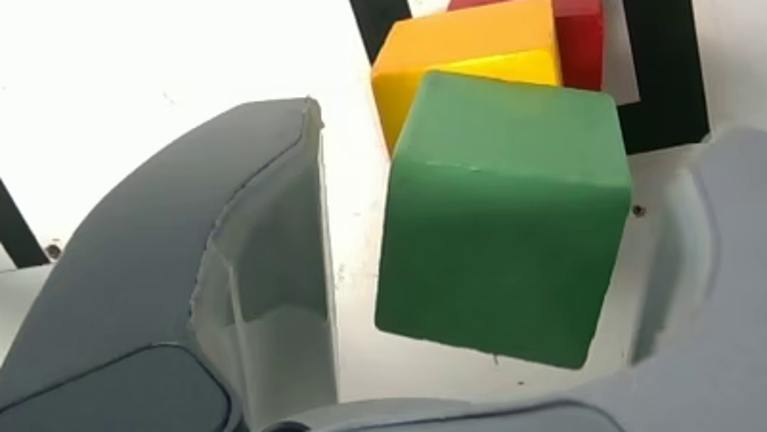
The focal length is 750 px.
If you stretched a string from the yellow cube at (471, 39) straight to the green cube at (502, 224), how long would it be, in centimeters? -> 5.8 cm.
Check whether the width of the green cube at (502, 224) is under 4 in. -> Yes.
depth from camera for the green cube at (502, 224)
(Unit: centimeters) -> 12.6 cm.
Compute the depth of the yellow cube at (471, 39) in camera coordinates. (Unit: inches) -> 6.7 in.
